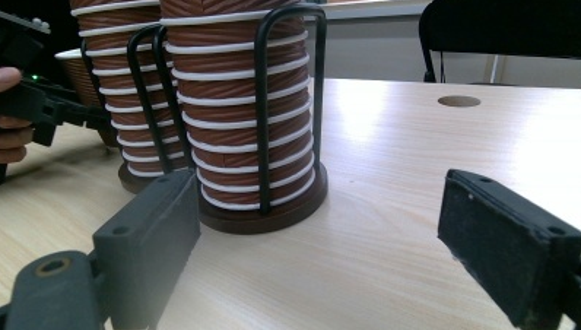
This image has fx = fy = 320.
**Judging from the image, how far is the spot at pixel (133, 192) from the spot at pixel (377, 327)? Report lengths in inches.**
8.7 inches

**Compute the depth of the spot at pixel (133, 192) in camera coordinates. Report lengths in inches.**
10.7 inches

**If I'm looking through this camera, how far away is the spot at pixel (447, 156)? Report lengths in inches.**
11.0 inches

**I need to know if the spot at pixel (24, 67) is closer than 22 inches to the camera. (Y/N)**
Y

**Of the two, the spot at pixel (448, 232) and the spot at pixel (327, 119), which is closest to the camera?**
the spot at pixel (448, 232)

